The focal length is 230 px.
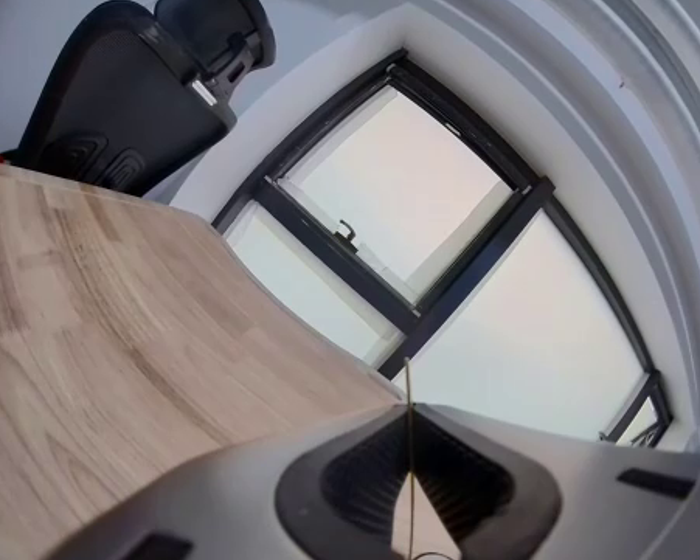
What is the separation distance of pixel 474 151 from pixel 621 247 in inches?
31.41

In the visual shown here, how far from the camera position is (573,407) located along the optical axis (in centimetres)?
84.5

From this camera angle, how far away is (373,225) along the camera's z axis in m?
0.928

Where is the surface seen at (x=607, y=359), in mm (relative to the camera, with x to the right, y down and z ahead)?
(1485, 464, 811)

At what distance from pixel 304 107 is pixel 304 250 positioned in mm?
539

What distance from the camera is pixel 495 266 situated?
862 mm

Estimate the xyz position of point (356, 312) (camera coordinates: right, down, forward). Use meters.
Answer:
(0.023, 0.130, 0.931)

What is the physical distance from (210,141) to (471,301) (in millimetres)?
1069

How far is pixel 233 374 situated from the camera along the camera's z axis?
27.3cm

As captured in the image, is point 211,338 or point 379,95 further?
point 379,95

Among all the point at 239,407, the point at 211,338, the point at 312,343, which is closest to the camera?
the point at 239,407

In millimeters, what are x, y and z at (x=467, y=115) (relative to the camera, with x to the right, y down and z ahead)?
(470, -727, 813)

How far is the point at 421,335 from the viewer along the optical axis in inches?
32.77

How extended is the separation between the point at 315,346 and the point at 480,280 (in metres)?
0.663

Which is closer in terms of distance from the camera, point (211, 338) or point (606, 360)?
point (211, 338)

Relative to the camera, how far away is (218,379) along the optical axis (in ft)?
0.820

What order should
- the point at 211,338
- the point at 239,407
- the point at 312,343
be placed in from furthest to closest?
the point at 312,343 > the point at 211,338 > the point at 239,407

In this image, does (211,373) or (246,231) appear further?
(246,231)

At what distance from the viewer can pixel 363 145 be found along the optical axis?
0.915 m

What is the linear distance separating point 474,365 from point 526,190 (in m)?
0.822

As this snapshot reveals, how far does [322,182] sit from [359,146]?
215 millimetres

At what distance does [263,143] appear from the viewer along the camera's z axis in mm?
782

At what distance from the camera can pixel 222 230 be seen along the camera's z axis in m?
0.920
